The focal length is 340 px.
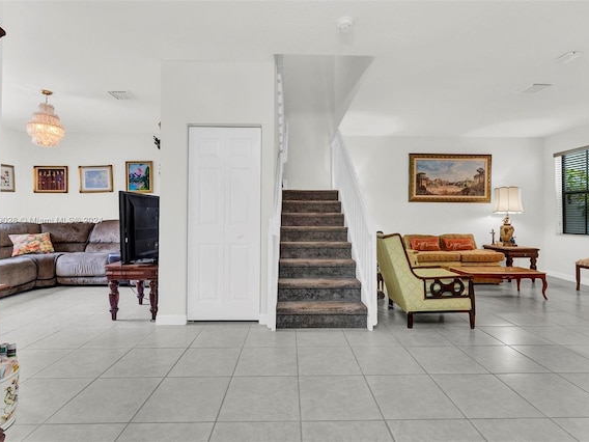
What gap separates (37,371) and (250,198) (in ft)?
7.52

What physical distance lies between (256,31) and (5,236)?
18.2 ft

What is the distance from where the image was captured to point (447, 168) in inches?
273

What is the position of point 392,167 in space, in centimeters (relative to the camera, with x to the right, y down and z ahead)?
(203, -110, 700)

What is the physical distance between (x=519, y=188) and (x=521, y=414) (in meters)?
5.81

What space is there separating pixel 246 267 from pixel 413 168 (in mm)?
4636

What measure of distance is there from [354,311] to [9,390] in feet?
8.81

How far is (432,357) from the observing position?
277 centimetres

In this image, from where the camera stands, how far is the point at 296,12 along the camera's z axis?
282cm

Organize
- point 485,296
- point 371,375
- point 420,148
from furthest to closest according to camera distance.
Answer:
1. point 420,148
2. point 485,296
3. point 371,375

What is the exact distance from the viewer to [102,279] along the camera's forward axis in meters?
5.74

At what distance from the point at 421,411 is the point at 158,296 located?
9.36ft

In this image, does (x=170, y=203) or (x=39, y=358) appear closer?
(x=39, y=358)

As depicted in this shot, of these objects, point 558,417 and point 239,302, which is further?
point 239,302

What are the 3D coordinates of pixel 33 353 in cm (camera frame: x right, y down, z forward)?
(-221, 112, 294)

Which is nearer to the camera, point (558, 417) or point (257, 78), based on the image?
point (558, 417)

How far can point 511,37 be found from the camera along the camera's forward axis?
125 inches

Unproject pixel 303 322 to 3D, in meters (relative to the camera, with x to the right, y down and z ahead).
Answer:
(0.09, 1.04, 3.50)

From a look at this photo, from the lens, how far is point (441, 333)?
337cm

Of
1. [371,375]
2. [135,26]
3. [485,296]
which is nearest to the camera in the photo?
[371,375]

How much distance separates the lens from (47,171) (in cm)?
679

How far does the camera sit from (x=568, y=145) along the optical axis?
6360 millimetres

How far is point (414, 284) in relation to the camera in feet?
11.5
